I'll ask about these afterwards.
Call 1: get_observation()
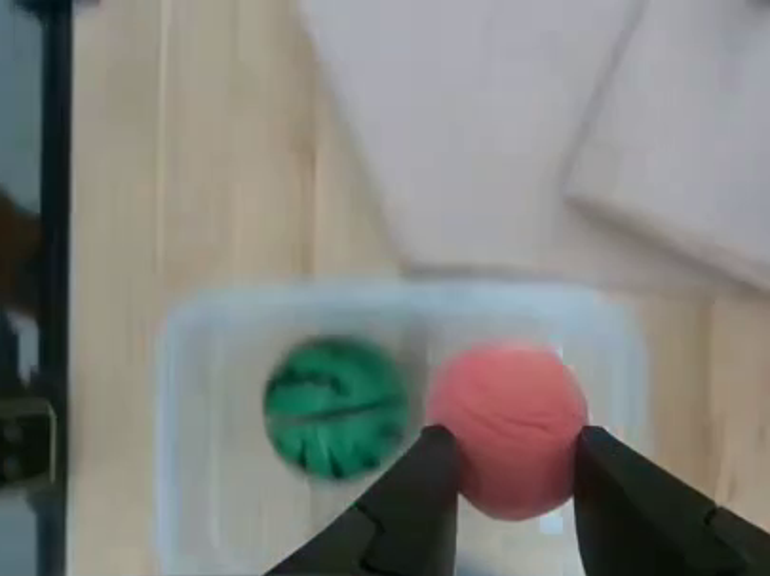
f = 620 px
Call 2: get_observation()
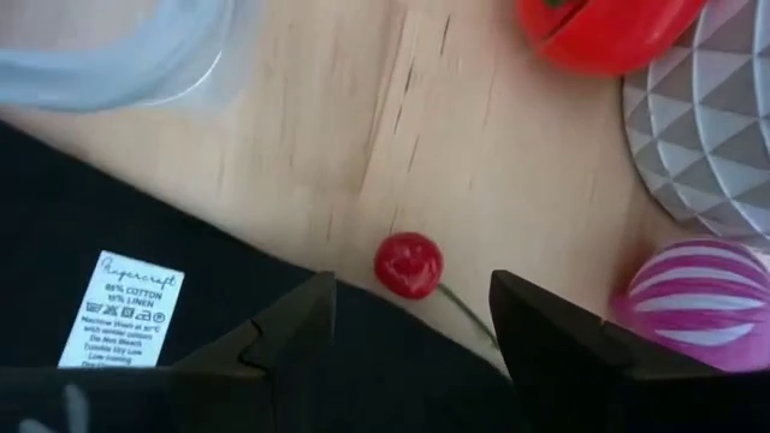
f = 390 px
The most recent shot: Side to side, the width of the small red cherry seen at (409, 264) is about 2cm.
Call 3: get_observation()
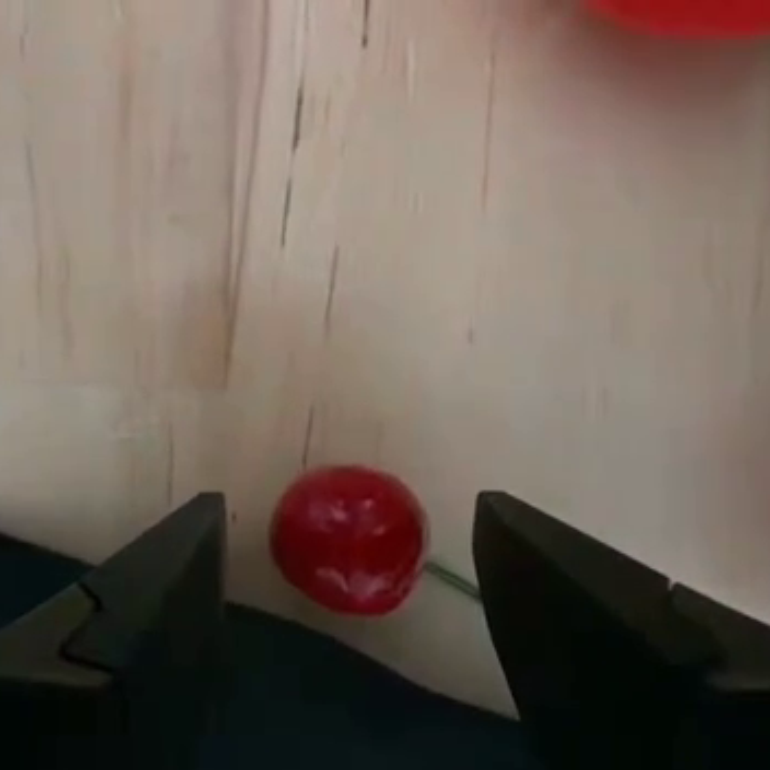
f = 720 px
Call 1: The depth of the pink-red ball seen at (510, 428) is 10cm.
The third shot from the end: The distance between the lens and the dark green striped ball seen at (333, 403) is 23cm.
